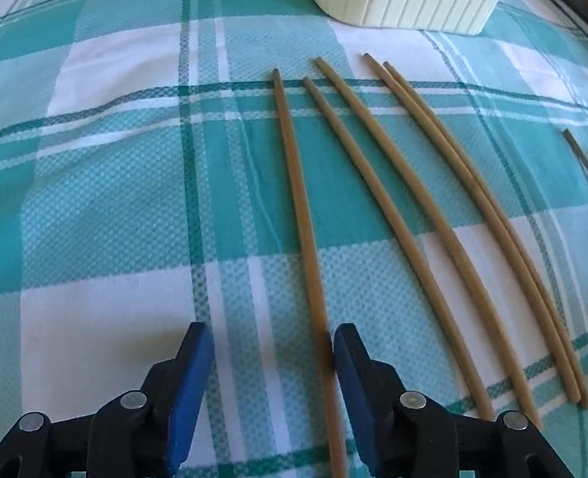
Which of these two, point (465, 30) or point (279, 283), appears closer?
point (279, 283)

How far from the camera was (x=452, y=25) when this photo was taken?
0.748 feet

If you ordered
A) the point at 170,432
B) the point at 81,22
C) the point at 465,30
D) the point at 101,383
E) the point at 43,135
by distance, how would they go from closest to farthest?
the point at 170,432 → the point at 101,383 → the point at 43,135 → the point at 81,22 → the point at 465,30

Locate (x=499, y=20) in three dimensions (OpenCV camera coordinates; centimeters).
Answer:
(22.5, -23.2, 27.8)

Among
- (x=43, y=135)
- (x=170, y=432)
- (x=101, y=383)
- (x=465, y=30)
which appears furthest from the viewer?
(x=465, y=30)

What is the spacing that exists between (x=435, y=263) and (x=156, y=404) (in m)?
0.125

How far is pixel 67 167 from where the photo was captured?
139mm

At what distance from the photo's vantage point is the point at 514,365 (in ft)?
0.435

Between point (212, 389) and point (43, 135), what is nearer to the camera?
point (212, 389)

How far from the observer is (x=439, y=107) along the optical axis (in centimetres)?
19.1

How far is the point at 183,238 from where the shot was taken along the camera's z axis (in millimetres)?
136

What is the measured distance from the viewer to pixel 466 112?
19.3cm

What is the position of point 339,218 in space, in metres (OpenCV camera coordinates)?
(0.019, -0.009, 0.150)

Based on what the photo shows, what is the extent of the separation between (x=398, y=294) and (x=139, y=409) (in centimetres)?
10.8

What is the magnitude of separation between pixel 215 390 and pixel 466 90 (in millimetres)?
228

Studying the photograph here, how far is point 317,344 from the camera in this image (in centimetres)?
12.7

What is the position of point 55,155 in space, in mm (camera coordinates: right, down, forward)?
(-115, -41, 141)

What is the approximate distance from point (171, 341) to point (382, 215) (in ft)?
0.335

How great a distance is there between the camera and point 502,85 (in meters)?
0.220

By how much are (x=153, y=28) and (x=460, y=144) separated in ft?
0.661

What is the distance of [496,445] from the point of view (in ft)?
0.205

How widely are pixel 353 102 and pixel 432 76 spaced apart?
0.075 meters

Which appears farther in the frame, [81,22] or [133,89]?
[81,22]
